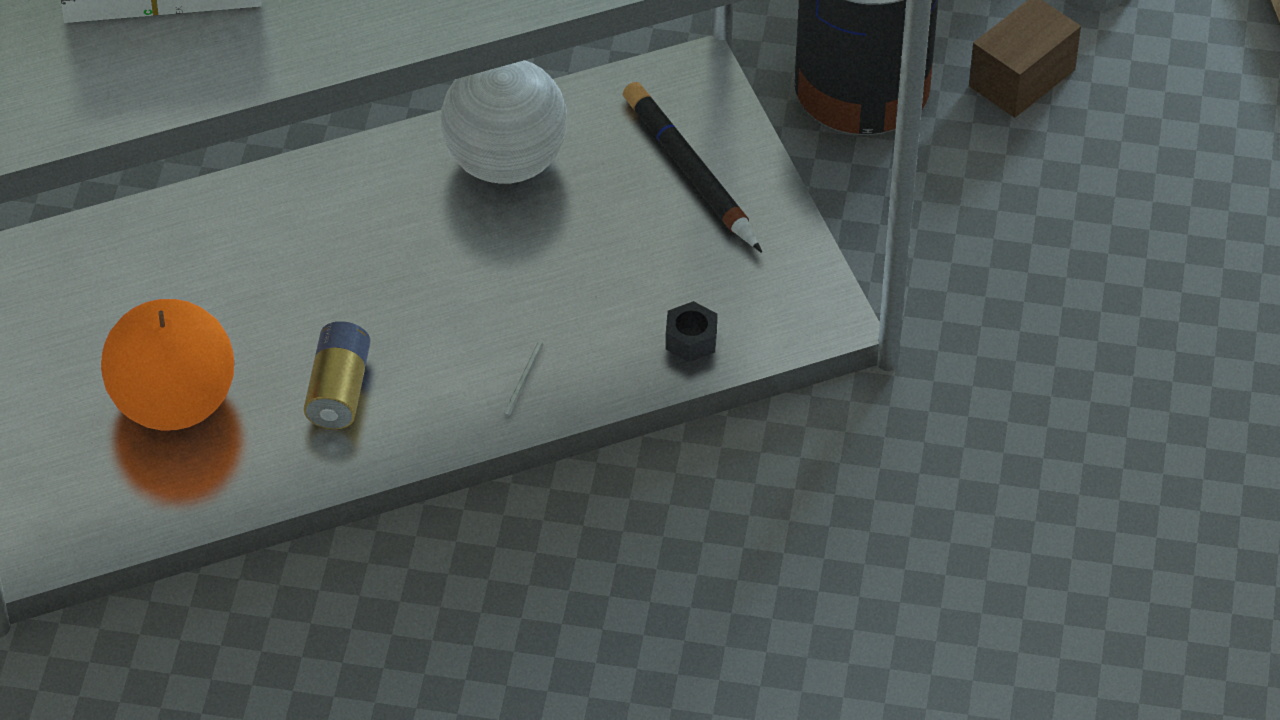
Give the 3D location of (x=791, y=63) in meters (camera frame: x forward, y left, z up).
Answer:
(2.223, -0.083, 0.163)

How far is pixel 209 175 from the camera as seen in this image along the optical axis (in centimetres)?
214.5

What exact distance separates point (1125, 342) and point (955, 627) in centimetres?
20.6

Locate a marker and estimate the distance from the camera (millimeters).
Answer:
[690, 163], 2137 millimeters

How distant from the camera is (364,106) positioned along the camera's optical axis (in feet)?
7.220

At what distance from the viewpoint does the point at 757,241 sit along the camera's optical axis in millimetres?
2109

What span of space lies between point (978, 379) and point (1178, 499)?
123mm

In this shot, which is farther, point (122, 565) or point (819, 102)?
point (819, 102)

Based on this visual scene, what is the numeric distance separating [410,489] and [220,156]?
0.850ft

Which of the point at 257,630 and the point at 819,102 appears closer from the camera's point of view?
the point at 257,630

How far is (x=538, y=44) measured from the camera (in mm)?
1808

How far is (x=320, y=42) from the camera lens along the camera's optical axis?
70.64 inches

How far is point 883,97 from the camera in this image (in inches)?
85.13

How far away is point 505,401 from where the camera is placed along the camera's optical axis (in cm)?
205.0

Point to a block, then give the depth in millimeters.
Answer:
[1024,56], 2180 millimeters

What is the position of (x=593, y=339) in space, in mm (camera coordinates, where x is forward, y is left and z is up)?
(2076, 24, 11)

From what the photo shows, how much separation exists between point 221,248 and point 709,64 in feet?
0.947

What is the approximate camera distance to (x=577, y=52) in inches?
87.68
